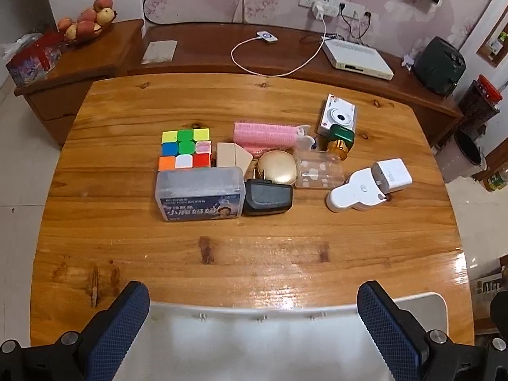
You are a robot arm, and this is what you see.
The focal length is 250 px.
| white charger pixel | (393, 176) |
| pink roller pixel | (265, 134) |
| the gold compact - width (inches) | 1.9 |
